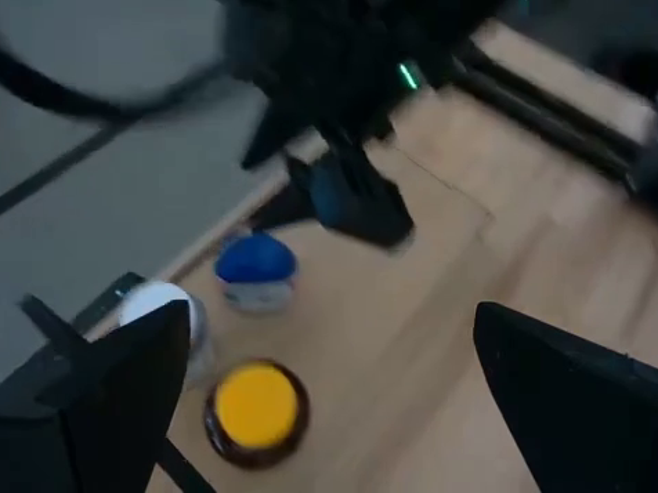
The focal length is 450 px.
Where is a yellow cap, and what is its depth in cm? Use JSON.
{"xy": [256, 401], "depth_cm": 27.0}
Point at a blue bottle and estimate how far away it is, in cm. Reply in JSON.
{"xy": [256, 267], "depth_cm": 36.3}
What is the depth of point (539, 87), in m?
0.678
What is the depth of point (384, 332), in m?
0.438
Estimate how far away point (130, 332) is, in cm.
8.6
